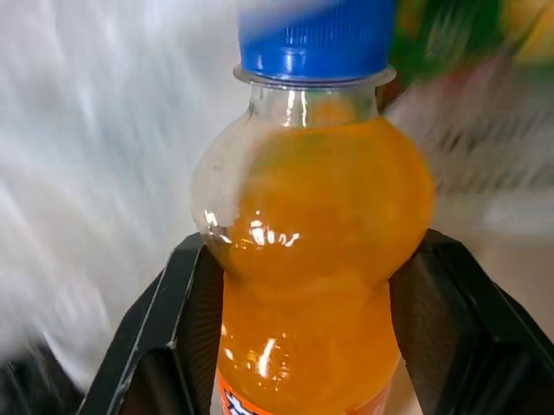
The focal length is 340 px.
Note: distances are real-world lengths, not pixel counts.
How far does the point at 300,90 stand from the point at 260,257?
34mm

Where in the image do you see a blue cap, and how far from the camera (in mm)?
[314,36], 59 mm

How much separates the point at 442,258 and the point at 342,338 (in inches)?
1.24

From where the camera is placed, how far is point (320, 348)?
0.085m

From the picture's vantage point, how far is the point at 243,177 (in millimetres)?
71

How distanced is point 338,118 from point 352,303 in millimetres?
42

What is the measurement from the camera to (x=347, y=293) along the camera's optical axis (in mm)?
76

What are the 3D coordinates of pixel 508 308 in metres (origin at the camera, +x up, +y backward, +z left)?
(-0.018, -0.062, -0.043)

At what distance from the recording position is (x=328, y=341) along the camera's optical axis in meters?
0.084

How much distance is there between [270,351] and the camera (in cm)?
8.8

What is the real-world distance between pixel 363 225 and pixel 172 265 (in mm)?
42

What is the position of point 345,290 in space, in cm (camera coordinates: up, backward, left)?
(-1.9, -7.5, -1.6)

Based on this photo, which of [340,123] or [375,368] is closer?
[340,123]

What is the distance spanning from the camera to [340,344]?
8.6 cm

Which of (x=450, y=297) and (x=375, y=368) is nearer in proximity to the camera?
(x=450, y=297)

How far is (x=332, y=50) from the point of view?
6.0cm

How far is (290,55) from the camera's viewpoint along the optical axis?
0.201 feet
